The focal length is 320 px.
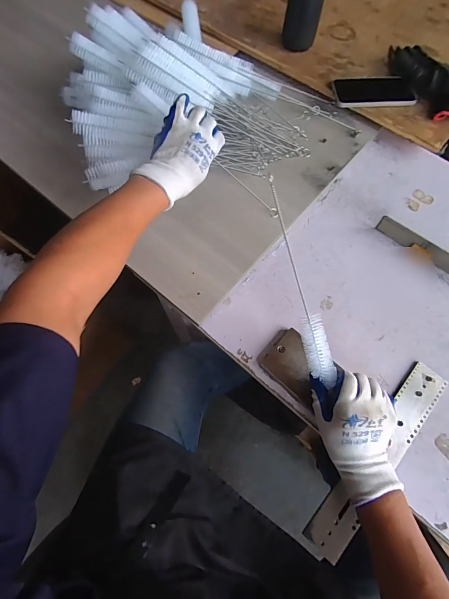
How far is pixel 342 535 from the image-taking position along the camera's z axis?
40.9 cm

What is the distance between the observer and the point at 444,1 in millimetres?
809

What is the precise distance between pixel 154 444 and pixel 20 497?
340 millimetres

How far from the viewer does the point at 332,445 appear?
0.401 m

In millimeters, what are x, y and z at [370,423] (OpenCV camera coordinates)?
(174, 148, 379)

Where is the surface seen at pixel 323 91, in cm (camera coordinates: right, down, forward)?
(21.1, -44.3, 67.9)

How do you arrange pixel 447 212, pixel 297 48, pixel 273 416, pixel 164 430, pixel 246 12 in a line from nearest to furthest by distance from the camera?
pixel 164 430 < pixel 447 212 < pixel 297 48 < pixel 246 12 < pixel 273 416

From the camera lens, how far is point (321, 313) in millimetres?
529

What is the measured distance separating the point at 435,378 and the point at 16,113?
3.174 ft

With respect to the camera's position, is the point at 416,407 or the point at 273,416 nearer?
the point at 416,407

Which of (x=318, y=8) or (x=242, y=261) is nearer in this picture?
(x=242, y=261)

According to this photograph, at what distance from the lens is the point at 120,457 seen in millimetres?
494

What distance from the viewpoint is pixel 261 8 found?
2.582 feet

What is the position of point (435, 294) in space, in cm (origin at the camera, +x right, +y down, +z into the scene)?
(35.2, -0.8, 53.2)

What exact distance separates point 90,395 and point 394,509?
3.099ft

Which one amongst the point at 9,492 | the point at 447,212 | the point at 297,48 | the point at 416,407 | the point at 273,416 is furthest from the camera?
the point at 273,416

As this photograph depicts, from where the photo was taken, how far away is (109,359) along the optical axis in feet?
3.585

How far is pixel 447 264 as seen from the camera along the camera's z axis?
21.54 inches

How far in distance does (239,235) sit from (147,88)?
293 mm

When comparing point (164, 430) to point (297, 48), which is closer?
point (164, 430)

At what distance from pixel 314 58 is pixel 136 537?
949 millimetres

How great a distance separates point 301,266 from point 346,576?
1.539 ft

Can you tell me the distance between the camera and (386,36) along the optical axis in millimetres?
754
